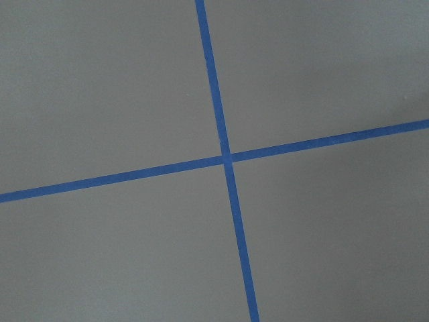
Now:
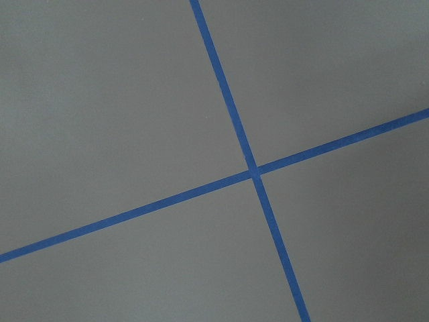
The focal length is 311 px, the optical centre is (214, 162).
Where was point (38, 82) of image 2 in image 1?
[13, 26]
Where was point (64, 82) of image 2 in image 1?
[42, 32]
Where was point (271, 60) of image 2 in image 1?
[262, 48]
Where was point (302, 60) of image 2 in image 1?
[293, 54]
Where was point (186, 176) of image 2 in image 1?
[156, 152]
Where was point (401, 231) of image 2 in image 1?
[358, 238]
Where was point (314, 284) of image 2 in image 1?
[268, 278]
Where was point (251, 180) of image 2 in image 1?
[222, 165]
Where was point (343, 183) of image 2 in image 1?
[312, 183]
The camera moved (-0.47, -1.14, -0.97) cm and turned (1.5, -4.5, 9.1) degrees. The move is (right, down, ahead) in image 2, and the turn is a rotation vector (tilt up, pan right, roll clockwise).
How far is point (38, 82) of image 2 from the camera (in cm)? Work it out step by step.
Match in image 1: (13, 26)
Lens distortion: small
Corrected for the turn = (13, 26) rotated by (-1.5, 4.5, -9.1) degrees = (31, 71)
Shift in y = 71 - 82 = -11 px
Pixels from centre = 71 - 162 = -91 px
Depth = (focal length * move down - pixels from centre * move ahead) / shift = (311 * (-1.14) - (-91) * (-0.97)) / (-11) = (-354.54 - 88.27) / (-11) = -442.81 / (-11) = 40.3 cm
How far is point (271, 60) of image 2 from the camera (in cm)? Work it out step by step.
Match in image 1: (262, 48)
Lens distortion: small
Corrected for the turn = (262, 48) rotated by (-1.5, 4.5, -9.1) degrees = (268, 48)
Shift in y = 48 - 60 = -12 px
Pixels from centre = 48 - 162 = -114 px
Depth = (focal length * move down - pixels from centre * move ahead) / shift = (311 * (-1.14) - (-114) * (-0.97)) / (-12) = (-354.54 - 110.58) / (-12) = -465.12 / (-12) = 38.8 cm
